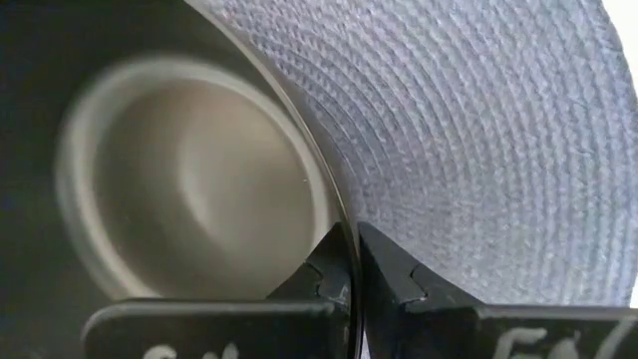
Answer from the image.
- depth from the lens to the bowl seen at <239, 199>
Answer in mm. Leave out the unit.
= 147
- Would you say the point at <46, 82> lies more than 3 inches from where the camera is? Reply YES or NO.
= YES
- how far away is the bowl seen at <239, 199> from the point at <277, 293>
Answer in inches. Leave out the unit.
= 3.7
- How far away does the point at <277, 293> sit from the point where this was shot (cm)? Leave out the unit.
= 6.0
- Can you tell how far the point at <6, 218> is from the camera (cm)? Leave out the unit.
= 14.1
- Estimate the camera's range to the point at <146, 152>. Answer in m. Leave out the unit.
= 0.149
